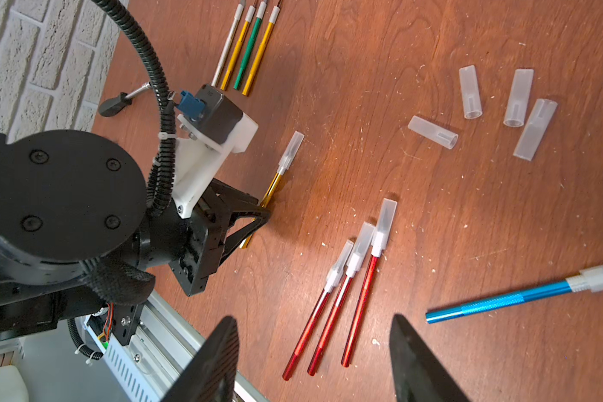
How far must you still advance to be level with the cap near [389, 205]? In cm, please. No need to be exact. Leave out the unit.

15

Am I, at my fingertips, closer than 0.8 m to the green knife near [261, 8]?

yes

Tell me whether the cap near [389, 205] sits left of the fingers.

no

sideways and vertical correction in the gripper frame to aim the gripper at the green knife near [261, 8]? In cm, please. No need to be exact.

left 7 / up 10

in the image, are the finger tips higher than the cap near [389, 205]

no

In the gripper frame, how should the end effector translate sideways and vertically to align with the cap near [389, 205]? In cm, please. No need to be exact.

right 6 / down 5

